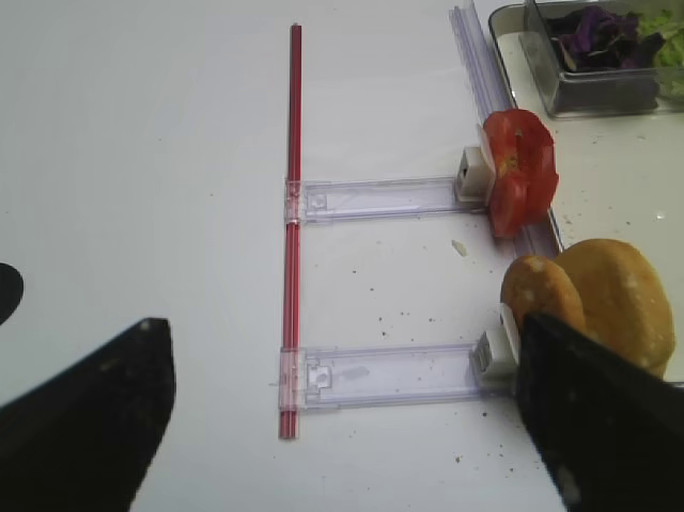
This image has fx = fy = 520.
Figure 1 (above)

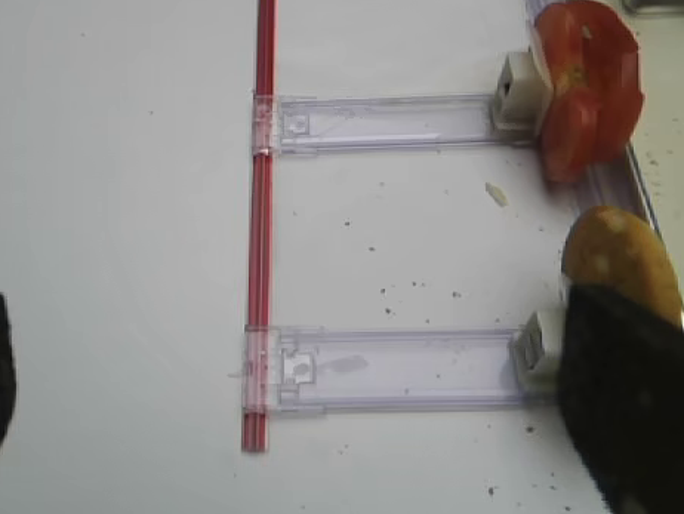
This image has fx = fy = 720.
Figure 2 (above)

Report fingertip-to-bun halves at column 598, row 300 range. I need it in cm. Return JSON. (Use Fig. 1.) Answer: {"result_cm": 18.7}
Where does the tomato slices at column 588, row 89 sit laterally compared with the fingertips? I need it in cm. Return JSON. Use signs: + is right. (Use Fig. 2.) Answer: {"right_cm": 14.5}
